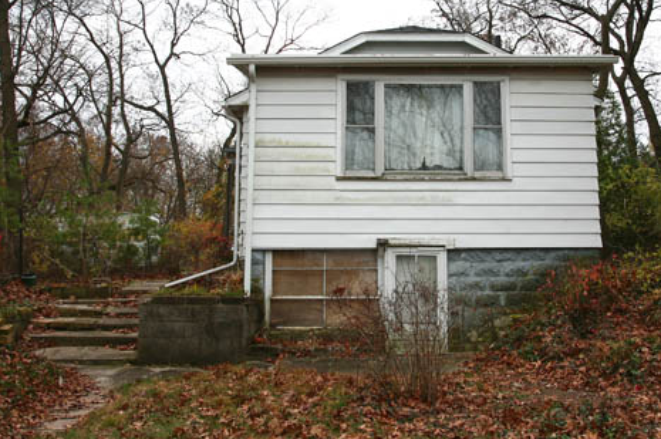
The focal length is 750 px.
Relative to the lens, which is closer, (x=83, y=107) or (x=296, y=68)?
(x=296, y=68)

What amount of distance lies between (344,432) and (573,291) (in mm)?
4215

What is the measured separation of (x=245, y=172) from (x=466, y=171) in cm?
344

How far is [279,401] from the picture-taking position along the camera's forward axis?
24.3 ft

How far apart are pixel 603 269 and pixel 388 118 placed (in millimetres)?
3682

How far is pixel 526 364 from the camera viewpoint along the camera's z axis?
8.94 m

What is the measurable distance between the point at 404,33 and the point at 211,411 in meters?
6.67

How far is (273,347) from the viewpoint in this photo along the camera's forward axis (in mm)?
10389

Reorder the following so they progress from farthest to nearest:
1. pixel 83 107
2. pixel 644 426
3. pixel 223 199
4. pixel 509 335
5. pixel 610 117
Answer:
pixel 83 107
pixel 223 199
pixel 610 117
pixel 509 335
pixel 644 426

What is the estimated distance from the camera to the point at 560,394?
737cm

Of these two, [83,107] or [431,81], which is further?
[83,107]

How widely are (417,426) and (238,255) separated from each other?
7.10m

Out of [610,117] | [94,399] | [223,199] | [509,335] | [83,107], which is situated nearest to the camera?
[94,399]

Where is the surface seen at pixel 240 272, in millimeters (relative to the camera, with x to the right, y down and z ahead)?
(-1457, 849, 12524)

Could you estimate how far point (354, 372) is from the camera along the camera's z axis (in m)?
8.97

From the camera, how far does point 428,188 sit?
10.7 meters

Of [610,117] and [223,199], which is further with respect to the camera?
[223,199]

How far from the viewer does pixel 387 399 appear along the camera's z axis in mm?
7206

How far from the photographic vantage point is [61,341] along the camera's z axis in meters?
11.1

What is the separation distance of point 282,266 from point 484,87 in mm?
3953

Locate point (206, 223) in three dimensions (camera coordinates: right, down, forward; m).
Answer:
(-2.94, 0.08, 18.22)

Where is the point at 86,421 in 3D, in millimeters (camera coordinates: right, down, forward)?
(-2216, 1826, 7162)

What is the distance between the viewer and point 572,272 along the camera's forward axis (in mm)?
10146
